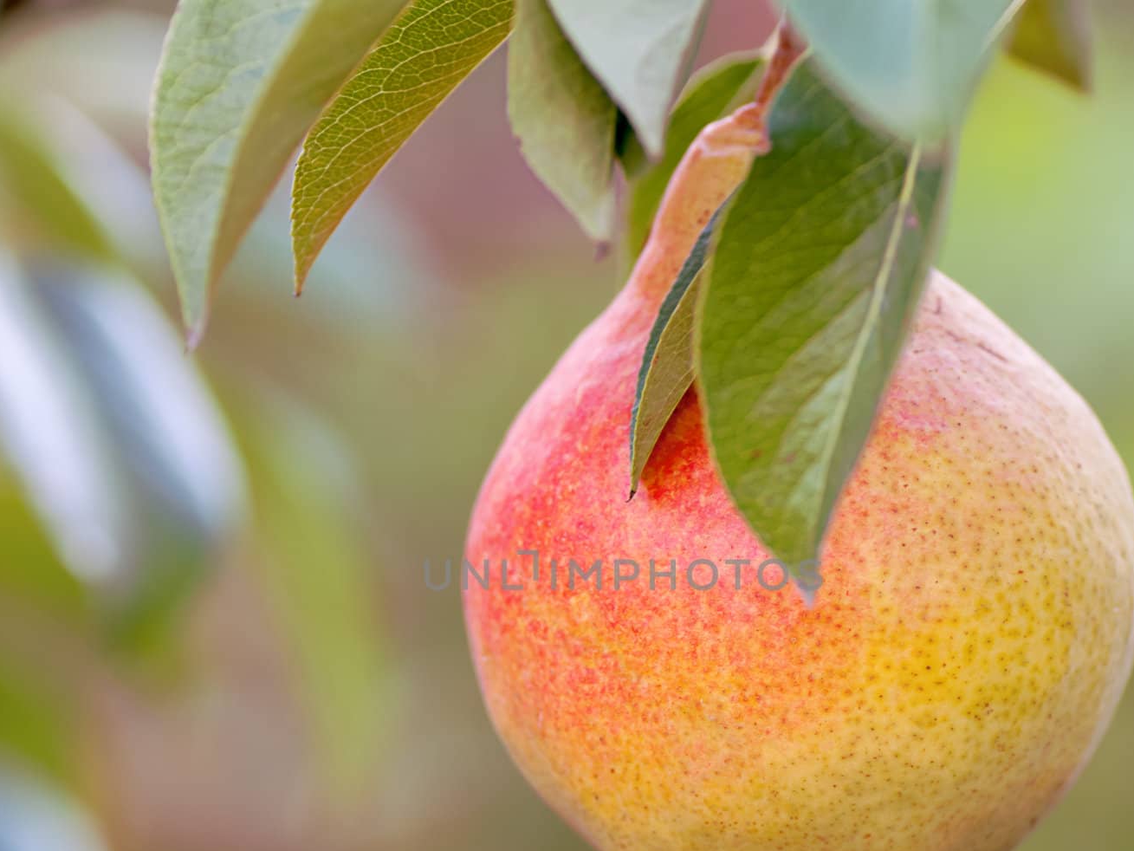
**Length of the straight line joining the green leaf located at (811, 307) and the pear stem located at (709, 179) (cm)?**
6.0 cm.

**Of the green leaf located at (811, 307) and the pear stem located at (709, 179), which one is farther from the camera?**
The pear stem.

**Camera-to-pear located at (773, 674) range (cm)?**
23.6 cm.

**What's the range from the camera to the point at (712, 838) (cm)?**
24.8 cm.

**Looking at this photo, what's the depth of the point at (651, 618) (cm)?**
24.0 cm.

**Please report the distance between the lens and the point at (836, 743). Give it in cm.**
23.7 cm.

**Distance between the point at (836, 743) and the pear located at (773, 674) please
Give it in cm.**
1.0 cm.

